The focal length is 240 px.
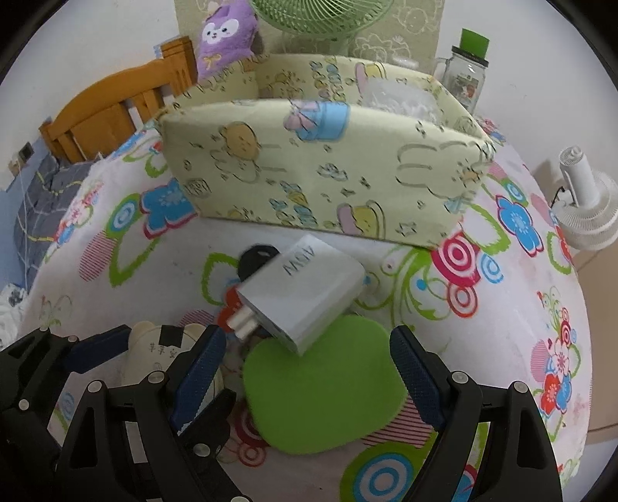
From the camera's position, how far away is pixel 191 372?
0.076 metres

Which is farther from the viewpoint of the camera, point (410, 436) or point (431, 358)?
point (410, 436)

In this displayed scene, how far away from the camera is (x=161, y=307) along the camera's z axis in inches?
5.72

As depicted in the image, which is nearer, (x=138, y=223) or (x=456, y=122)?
(x=456, y=122)

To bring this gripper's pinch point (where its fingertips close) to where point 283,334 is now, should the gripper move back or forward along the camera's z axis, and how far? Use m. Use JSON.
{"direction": "back", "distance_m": 0.020}

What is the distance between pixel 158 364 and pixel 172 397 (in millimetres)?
69

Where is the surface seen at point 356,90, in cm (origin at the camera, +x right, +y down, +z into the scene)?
(4.9, -17.2, 18.6)

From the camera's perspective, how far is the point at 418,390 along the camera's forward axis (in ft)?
0.252

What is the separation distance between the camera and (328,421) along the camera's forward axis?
107mm

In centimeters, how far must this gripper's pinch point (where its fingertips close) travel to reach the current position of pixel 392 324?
5.4

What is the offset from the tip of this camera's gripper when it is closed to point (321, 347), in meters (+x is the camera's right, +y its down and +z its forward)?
(0.007, 0.010, -0.002)

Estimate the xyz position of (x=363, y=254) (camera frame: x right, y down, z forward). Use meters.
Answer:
(0.040, -0.007, 0.165)

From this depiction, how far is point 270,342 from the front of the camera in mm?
128

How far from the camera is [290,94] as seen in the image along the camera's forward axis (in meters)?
0.202

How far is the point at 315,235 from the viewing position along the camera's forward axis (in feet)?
0.563

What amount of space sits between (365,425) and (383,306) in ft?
0.245

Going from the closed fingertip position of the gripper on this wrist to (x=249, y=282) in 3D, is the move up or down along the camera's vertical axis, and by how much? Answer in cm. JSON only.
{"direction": "up", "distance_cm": 2.7}

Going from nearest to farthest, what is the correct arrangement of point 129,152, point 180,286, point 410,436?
point 410,436
point 180,286
point 129,152

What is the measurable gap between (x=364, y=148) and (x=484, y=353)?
155 millimetres

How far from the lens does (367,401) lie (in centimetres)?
11.1

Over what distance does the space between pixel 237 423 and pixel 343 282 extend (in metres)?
0.101

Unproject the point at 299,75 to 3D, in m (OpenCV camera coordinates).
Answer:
(-0.007, -0.189, 0.182)

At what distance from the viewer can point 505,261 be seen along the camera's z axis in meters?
0.161

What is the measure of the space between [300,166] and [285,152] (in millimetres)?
12

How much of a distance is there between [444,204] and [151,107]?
2.481 feet

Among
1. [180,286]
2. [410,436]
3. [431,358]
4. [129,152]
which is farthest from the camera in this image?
[129,152]

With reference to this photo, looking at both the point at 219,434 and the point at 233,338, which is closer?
the point at 219,434
